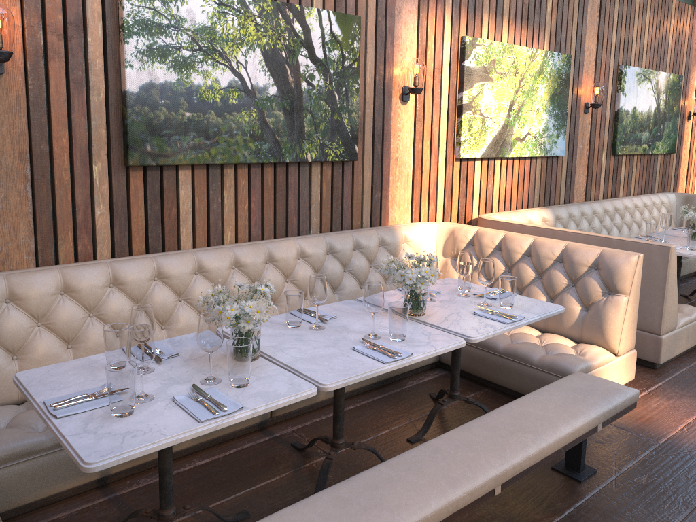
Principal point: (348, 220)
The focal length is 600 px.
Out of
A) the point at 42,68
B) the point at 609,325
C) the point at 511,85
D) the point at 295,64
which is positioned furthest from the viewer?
the point at 511,85

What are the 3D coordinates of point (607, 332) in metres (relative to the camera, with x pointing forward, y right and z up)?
(3.59, 1.55, -0.67)

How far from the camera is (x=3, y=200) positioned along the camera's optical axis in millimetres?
2935

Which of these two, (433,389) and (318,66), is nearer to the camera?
(433,389)

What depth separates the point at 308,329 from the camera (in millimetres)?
2708

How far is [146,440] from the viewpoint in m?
1.72

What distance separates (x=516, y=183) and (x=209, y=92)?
3.29 metres

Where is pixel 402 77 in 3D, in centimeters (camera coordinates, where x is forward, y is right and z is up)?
(458, 42, 109)

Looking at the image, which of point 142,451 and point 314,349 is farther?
point 314,349

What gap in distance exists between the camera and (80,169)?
314cm

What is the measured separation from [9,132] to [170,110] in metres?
0.80

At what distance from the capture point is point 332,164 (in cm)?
424

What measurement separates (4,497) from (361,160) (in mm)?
2923

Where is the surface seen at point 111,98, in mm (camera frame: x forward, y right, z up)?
(3194, -1255, 646)

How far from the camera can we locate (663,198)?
7439 mm

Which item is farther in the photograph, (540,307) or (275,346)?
(540,307)

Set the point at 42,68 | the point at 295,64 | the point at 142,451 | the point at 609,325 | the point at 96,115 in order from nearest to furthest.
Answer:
1. the point at 142,451
2. the point at 42,68
3. the point at 96,115
4. the point at 609,325
5. the point at 295,64

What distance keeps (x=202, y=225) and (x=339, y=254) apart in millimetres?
948

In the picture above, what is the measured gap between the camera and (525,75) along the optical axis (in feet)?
18.0

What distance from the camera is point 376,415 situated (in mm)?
3337

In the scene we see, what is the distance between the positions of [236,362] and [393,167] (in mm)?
2827

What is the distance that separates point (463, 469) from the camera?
210 cm

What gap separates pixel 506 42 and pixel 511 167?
1127mm
